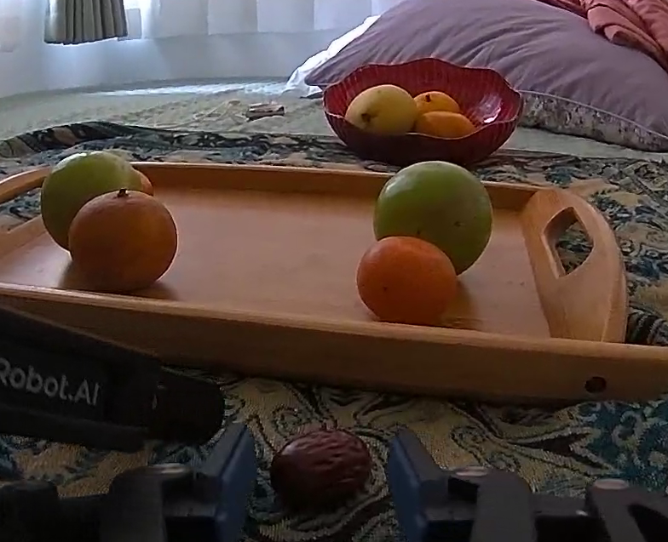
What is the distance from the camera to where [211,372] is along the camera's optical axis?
0.788ft

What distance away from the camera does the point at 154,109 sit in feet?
3.497

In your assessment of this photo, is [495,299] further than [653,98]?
No

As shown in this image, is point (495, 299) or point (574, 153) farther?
point (574, 153)

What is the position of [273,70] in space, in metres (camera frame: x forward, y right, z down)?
(1.803, -0.175, -0.592)

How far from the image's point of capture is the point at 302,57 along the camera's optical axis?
5.833ft

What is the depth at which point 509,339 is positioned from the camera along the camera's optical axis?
0.214 meters

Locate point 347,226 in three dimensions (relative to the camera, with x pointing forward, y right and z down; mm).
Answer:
(388, 8, -27)

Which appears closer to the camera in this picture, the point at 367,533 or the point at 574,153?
the point at 367,533

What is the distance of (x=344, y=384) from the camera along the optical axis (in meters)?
0.230

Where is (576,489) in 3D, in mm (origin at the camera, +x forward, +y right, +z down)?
(171, 72, 65)

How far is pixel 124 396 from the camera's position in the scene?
10.4 cm

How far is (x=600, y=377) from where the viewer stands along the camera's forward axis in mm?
207

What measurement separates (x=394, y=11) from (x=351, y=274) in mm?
990

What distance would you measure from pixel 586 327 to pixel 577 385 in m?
0.035

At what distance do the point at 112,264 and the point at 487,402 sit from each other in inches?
6.74

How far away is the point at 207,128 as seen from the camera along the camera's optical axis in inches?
34.25

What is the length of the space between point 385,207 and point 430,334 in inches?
3.82

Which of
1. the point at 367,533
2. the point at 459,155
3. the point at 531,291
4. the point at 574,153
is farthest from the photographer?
the point at 574,153

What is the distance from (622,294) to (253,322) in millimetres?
145

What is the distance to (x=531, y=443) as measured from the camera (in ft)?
0.638

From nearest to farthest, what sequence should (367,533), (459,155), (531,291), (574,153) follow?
(367,533)
(531,291)
(459,155)
(574,153)

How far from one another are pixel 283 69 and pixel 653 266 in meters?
1.607
